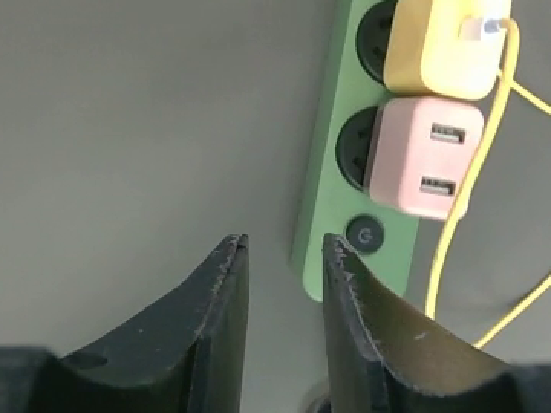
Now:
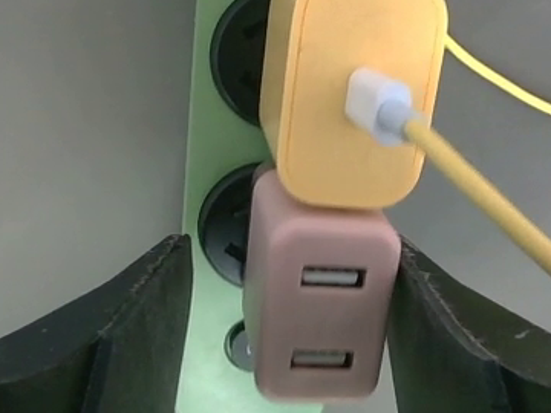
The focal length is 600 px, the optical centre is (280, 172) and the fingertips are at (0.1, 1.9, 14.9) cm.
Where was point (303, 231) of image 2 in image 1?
[432, 106]
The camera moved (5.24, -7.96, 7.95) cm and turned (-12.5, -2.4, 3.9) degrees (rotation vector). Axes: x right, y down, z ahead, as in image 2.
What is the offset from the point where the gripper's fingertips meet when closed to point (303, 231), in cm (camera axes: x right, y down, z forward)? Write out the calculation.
Match in image 1: (432, 106)
Lens distortion: small
With the camera's turn undone = (432, 106) rotated by (12.5, 2.4, -3.9) degrees = (458, -46)
Parallax in y = -46 - 231 = -277 px
Pixels from centre = -46 - 172 = -218 px
Depth = (focal length · move down - pixels from centre · move ahead) / parallax = (600 · (-7.96) - (-218) · 7.95) / (-277) = (-4776 - (-1733.1)) / (-277) = -3042.9 / (-277) = 11.0 cm
Right of the camera = (x - centre x) · depth / focal length = (303 - 280) · 11.0 / 600 = 0.4 cm
Down from the camera = (y - centre y) · depth / focal length = (231 - 172) · 11.0 / 600 = 1.1 cm
From the fingertips = (right, down, depth) - fingertips = (0.4, 1.1, 11.0) - (0.1, 1.9, 14.9) = (0.3, -0.8, -3.9) cm
Between the fingers? no
